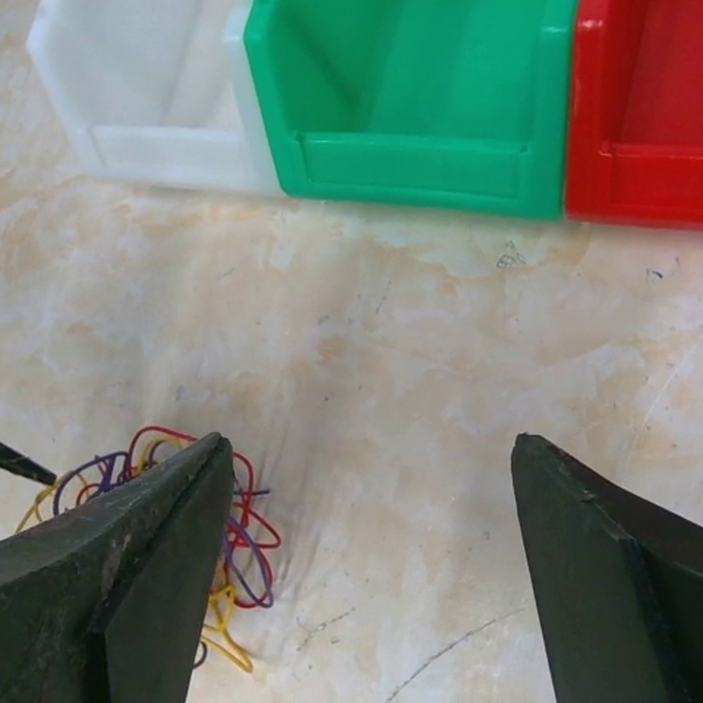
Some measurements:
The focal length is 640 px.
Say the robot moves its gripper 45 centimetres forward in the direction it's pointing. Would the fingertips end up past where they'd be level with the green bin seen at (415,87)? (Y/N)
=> Y
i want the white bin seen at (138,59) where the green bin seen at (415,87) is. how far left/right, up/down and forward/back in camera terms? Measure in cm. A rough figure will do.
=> 14 centimetres right, then 3 centimetres down, then 3 centimetres back
